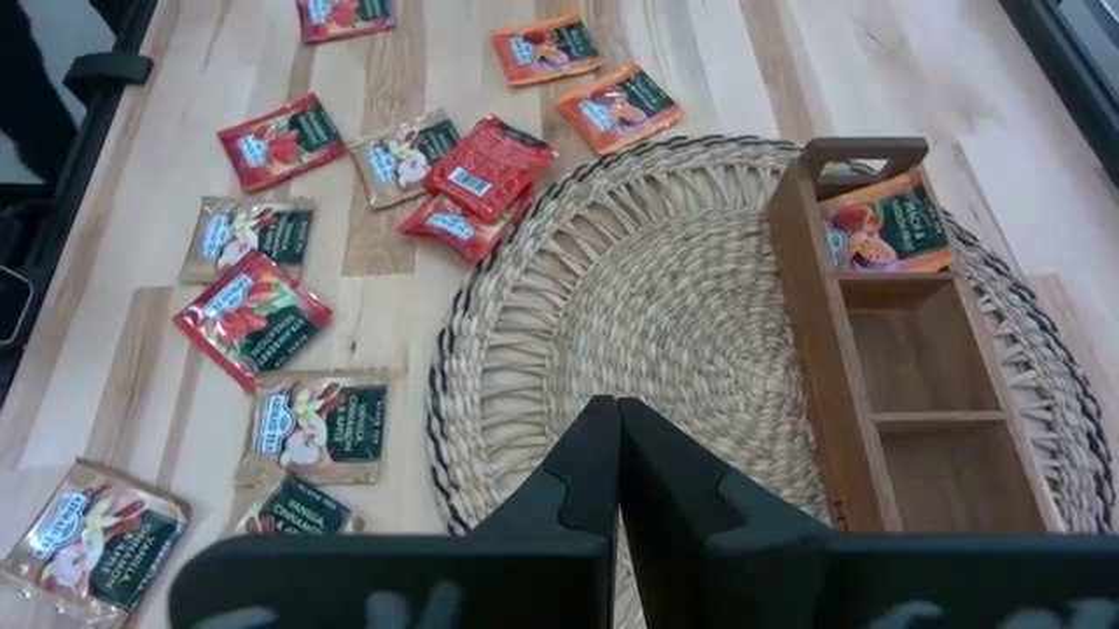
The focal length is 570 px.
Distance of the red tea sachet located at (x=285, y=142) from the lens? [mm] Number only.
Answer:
403
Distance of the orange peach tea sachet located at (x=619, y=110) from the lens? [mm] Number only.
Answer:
423
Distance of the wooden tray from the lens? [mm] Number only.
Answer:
301
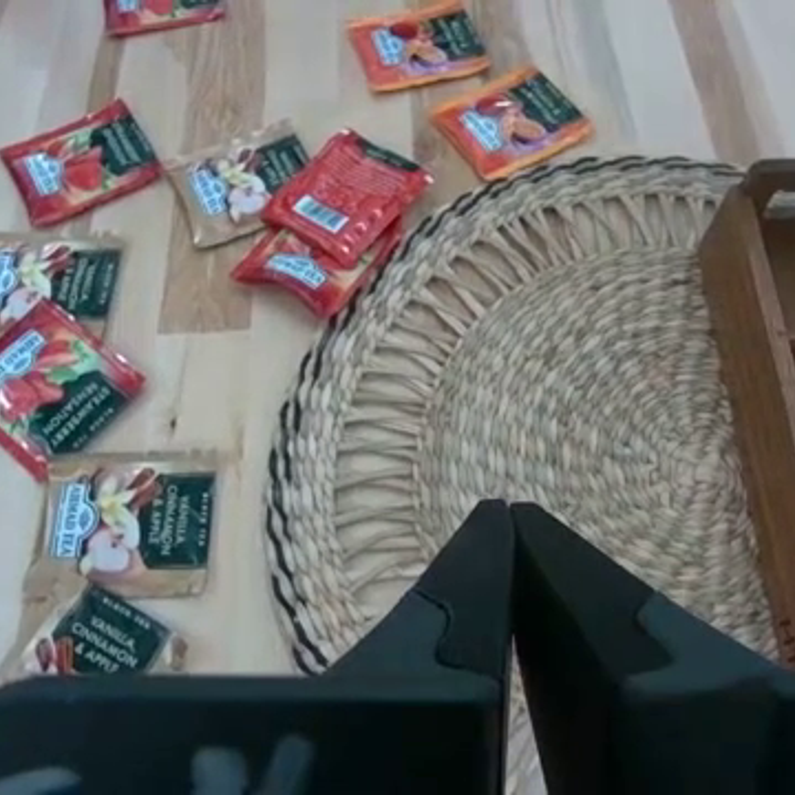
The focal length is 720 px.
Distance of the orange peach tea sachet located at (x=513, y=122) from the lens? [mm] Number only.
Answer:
420
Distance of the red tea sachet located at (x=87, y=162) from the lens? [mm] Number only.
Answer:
399
